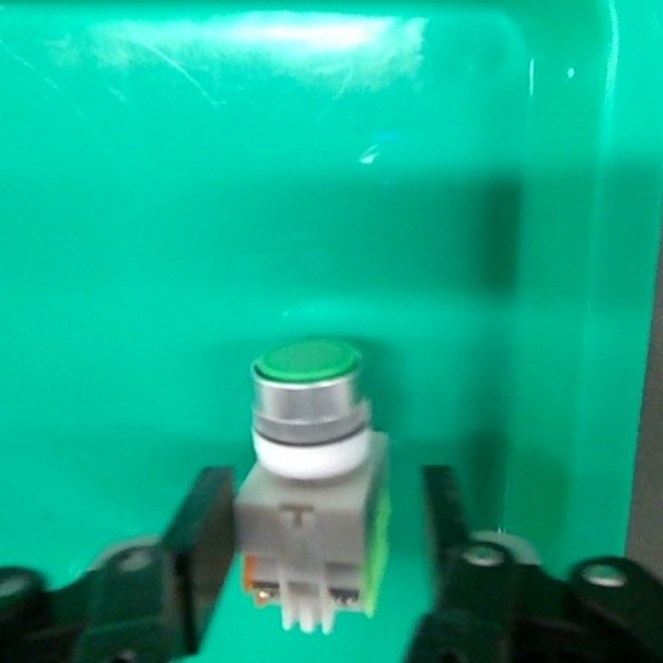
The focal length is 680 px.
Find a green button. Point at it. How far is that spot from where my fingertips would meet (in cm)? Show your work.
Where the fingertips would meet: pixel (328, 533), depth ≈ 16.4 cm
Green button: pixel (308, 361), depth ≈ 16.3 cm
Forward = object depth − fingertip depth = 16.3 − 16.4 = -0.1 cm
Right of the fingertips ≈ -0.5 cm
Down from the fingertips ≈ -4.2 cm
Distance = √(forward² + right² + down²) = √((-0.1)² + (-0.5)² + (-4.2)²) = 4.2 cm
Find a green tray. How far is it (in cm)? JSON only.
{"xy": [158, 119], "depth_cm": 16.6}
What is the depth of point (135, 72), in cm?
16.3
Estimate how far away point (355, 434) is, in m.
0.158
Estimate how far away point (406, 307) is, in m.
0.173
